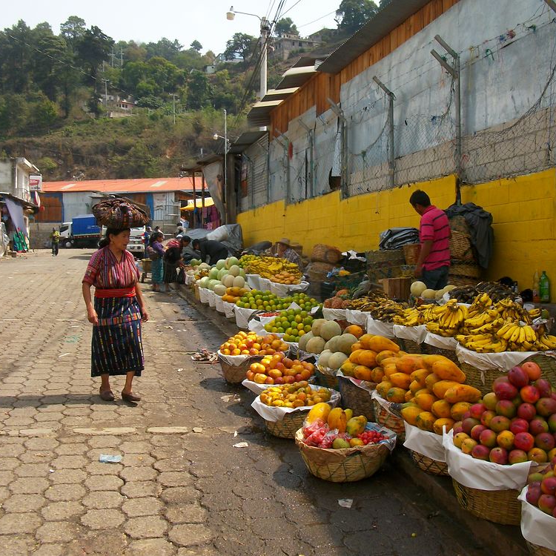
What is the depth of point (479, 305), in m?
4.879
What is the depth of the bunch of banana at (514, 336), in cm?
410.5
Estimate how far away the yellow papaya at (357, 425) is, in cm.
412.5
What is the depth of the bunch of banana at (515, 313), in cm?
462.5
